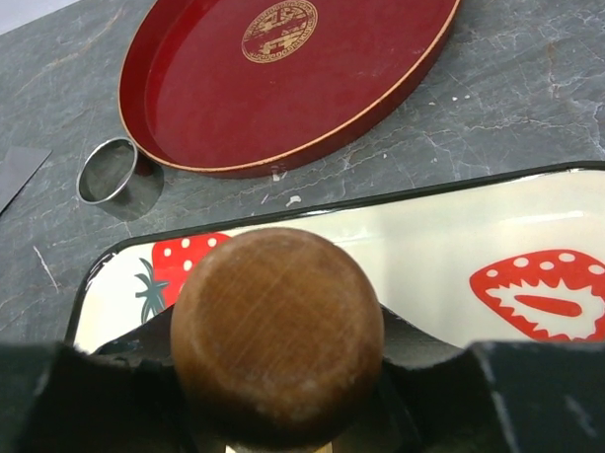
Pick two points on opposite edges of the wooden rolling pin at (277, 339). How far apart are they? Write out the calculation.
Real span ≈ 3.6 cm
Opposite edges: (171, 339), (383, 339)
Span in pixels = 383 − 171 = 212 px
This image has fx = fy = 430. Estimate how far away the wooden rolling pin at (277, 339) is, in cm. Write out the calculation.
Depth = focal length × real span ÷ span in pixels = 430 × 3.6 ÷ 212 = 7.3 cm
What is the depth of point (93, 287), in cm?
30.3
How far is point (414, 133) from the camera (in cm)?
26.4
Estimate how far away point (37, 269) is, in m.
0.36
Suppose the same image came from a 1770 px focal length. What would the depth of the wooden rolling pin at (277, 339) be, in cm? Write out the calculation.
Depth = focal length × real span ÷ span in pixels = 1770 × 3.6 ÷ 212 = 30.1 cm
